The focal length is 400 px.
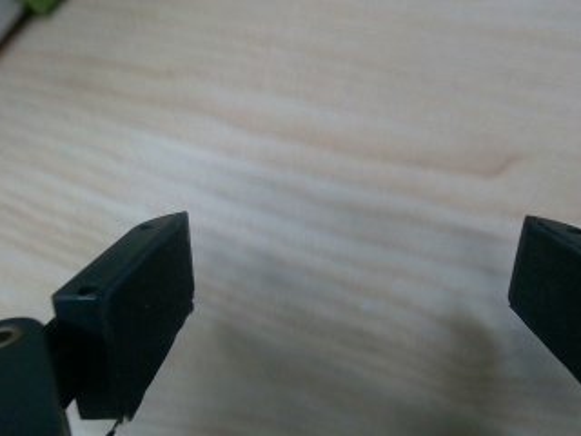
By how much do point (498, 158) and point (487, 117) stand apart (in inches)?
0.75

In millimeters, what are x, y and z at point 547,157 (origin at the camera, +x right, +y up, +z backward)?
(88, 21, -131)

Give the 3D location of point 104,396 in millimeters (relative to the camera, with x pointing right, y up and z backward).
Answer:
(-30, -29, -65)

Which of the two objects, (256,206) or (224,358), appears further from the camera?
(256,206)

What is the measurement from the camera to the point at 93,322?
0.06 m

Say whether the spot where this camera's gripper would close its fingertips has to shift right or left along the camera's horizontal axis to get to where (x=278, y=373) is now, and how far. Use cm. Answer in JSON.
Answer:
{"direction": "left", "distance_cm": 1.8}

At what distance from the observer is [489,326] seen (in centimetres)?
10.6

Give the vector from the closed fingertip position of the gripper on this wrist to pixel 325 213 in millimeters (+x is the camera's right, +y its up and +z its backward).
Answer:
(-4, 8, -14)

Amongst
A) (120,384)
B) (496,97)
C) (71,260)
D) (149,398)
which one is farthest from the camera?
(496,97)

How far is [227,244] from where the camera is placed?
123 mm

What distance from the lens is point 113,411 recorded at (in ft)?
0.22

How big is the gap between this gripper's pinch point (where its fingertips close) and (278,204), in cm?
2.7

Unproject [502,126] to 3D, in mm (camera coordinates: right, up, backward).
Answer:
(77, 33, -138)

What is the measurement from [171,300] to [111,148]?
0.277 feet

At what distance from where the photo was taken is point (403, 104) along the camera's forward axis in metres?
0.15

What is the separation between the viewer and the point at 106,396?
0.07 m

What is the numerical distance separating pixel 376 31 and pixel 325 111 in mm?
51

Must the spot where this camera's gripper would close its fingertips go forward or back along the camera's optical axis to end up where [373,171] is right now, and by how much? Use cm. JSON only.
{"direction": "forward", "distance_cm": 2.1}

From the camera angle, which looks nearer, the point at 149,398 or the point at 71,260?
the point at 149,398

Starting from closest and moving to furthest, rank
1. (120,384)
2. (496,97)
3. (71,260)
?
(120,384) → (71,260) → (496,97)

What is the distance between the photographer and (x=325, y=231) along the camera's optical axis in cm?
12.2

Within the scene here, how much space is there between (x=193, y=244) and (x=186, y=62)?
83 mm

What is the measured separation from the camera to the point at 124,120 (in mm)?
150

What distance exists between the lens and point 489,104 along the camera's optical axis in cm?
14.4

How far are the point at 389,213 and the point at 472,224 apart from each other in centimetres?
2.6

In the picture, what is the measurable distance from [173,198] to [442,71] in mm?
113

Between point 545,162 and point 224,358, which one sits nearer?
point 224,358
